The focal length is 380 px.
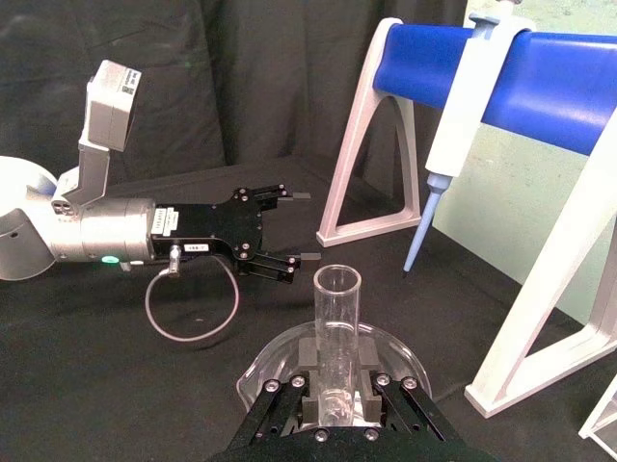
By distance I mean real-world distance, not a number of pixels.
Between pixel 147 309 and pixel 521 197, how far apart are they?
0.71 metres

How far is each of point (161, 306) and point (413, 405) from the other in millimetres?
345

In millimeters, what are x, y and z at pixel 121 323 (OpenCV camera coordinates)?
(-193, 96, 391)

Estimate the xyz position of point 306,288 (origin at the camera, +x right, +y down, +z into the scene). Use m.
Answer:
(-0.002, 0.066, 0.443)

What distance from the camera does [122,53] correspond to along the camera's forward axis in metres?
0.60

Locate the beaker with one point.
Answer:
[400, 351]

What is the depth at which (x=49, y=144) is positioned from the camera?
63.7cm

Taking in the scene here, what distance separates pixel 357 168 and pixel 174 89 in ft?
1.34

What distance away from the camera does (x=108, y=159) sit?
0.852 ft

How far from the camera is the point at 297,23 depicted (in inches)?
26.90

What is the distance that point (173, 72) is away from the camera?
63.9 centimetres

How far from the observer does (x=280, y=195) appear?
1.266 ft

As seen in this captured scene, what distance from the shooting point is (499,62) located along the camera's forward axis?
0.28m

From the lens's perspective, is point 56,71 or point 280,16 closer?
point 56,71

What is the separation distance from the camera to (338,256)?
0.50 metres

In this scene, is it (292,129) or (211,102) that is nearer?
(211,102)

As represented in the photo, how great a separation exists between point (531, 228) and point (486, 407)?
558 millimetres

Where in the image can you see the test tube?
(336,328)
